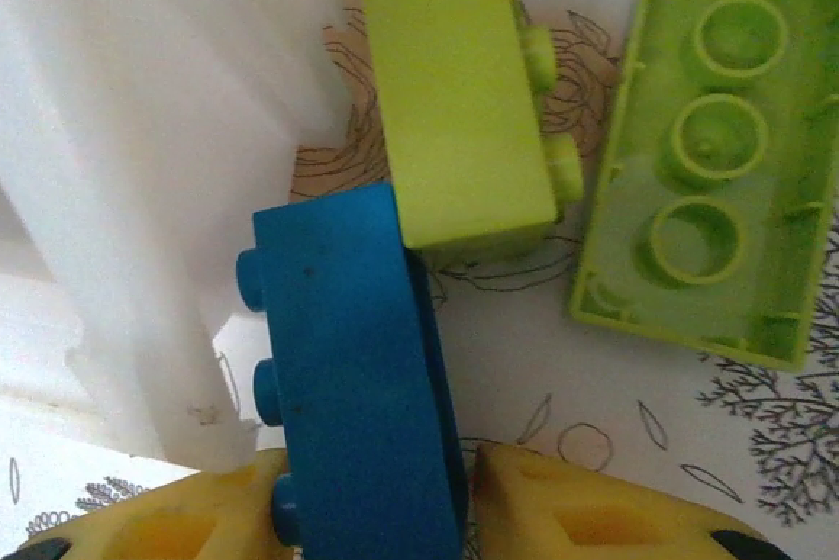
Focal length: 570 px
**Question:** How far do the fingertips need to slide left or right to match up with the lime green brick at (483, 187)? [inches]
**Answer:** 0.5 in right or so.

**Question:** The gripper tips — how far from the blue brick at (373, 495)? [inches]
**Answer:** 1.0 in, roughly.

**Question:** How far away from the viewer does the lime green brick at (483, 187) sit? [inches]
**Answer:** Roughly 2.7 in.

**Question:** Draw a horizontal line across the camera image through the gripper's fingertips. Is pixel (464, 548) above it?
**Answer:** No.

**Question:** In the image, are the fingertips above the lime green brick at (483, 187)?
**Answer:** No.

